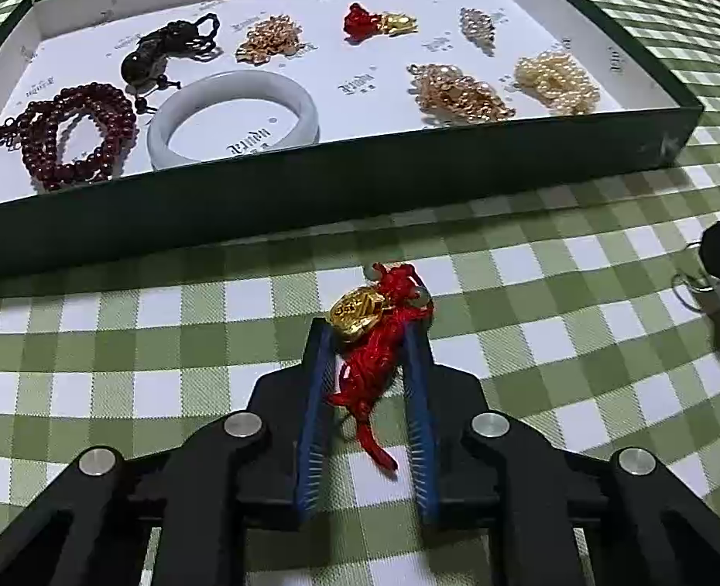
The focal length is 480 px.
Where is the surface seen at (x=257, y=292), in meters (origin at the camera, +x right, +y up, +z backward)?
(-0.031, 0.000, -0.145)

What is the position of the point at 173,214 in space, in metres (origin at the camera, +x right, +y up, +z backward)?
(-0.057, 0.022, -0.136)

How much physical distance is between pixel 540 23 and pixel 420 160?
18.8 centimetres

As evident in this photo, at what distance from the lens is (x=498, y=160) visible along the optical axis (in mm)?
150

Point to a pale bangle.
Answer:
(234,108)

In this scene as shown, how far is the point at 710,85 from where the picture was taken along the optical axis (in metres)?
0.231

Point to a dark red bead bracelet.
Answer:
[75, 132]

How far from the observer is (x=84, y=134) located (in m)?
0.181

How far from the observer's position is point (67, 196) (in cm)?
11.7

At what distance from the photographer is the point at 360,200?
15.3 cm

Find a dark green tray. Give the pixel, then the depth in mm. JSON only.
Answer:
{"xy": [292, 198], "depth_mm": 143}

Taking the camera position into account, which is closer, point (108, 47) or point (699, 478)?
point (699, 478)

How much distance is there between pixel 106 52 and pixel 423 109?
187mm

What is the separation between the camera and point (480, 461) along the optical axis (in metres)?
0.078

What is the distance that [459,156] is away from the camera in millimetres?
143

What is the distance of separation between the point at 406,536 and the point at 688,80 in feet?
0.996

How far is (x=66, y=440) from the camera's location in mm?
115

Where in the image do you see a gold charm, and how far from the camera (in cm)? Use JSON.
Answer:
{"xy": [361, 311], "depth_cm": 13.3}

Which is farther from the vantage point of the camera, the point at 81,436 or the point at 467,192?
the point at 467,192

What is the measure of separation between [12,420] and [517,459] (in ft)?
0.458

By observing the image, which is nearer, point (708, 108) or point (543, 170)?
point (543, 170)
